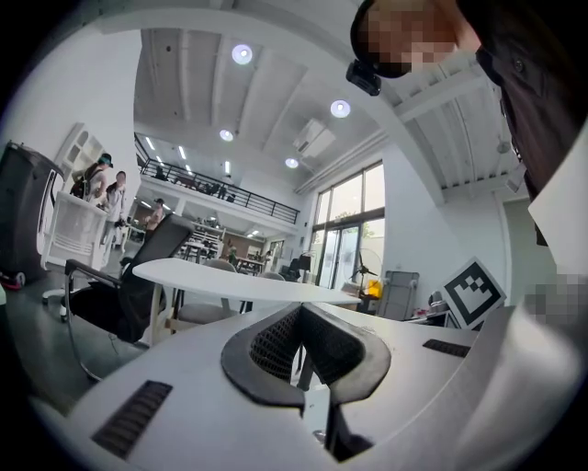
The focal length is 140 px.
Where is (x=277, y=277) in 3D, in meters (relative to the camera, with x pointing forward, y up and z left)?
(1.367, -0.441, 0.203)

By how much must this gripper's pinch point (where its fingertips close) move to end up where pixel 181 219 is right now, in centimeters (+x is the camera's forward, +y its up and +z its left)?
(38.9, 11.8, 51.0)

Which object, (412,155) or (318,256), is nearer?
(412,155)

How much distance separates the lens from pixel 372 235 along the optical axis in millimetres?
3404

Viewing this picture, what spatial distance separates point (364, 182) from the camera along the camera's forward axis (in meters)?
4.097

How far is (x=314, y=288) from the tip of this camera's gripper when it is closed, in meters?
0.974

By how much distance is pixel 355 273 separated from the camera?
319.2cm

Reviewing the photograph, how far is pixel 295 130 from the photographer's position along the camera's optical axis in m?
4.459

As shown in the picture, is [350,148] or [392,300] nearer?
[392,300]

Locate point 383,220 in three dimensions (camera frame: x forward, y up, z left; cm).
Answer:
(321.7, 35.5, -222.7)

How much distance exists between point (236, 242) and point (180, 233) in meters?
5.670

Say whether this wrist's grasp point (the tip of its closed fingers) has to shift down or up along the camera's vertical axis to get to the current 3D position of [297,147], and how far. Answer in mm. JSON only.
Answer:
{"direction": "up", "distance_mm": 3112}

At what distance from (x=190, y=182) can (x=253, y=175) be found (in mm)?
2728

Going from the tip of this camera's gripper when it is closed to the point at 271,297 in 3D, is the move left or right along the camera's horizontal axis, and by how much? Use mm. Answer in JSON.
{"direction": "left", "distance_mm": 112}

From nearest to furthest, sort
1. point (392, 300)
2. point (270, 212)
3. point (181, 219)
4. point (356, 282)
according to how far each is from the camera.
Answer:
point (181, 219)
point (392, 300)
point (356, 282)
point (270, 212)

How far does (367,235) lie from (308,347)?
12.980 ft

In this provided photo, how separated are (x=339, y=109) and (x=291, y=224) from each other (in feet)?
15.579

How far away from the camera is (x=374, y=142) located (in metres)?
3.378

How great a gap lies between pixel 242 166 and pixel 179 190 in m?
2.803

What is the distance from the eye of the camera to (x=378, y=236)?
3230 millimetres

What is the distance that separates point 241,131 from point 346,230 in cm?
570.9

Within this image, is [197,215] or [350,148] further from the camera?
[197,215]

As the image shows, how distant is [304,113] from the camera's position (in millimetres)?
3736

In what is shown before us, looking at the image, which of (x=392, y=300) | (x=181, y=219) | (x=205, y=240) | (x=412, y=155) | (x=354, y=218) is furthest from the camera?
(x=205, y=240)

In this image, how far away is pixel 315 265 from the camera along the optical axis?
16.608 feet

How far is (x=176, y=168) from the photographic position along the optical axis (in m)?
4.575

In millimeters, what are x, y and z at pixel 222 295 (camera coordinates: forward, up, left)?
(418, -211, 253)
